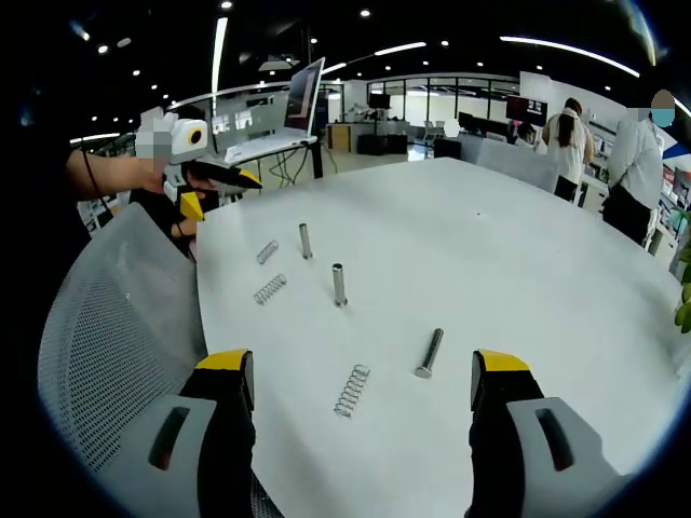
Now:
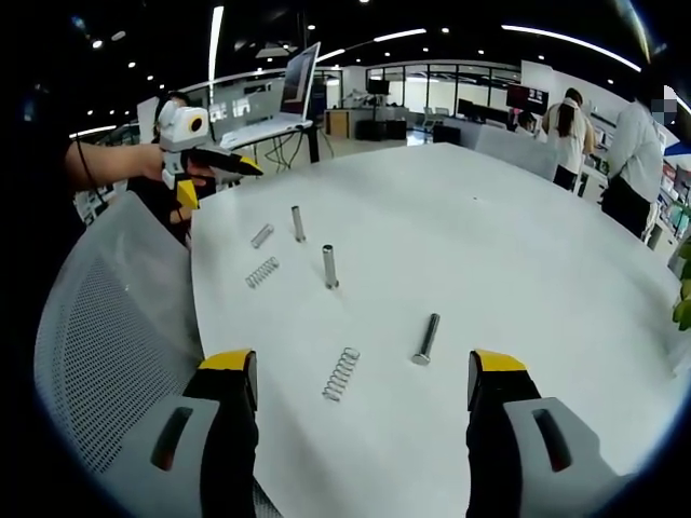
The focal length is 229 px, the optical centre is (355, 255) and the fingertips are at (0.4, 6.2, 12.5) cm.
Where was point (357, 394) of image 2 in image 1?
[367, 410]
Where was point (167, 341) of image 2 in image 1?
[172, 351]
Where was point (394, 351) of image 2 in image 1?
[399, 364]
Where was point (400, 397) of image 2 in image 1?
[406, 411]
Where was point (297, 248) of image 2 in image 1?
[304, 265]
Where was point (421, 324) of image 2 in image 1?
[424, 338]
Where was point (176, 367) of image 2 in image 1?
[181, 376]
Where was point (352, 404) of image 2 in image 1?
[362, 419]
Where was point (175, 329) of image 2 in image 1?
[181, 340]
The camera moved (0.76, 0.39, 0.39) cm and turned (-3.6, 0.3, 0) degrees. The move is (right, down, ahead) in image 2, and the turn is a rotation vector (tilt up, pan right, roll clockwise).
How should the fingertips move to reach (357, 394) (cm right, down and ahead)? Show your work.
Match in image 1: (367, 410)
Lens distortion: too large to triangulate
Estimated depth ≈ 17.4 cm
Right of the camera ≈ 0.2 cm
Down from the camera ≈ 12.2 cm
From the fingertips = (right, down, depth) - fingertips = (0.2, 12.2, 17.4) - (0.4, 6.2, 12.5) = (-0.2, 6.0, 4.9) cm
Would closing now pinch that exact spot? no
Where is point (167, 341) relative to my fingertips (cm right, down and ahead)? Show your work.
Match in image 1: (172, 351)
Lens distortion: too large to triangulate
Estimated depth ≈ 18.5 cm
Right of the camera ≈ -21.8 cm
Down from the camera ≈ 10.0 cm
From the fingertips = (right, down, depth) - fingertips = (-21.8, 10.0, 18.5) - (0.4, 6.2, 12.5) = (-22.2, 3.8, 6.0) cm
Would closing now pinch that exact spot? no
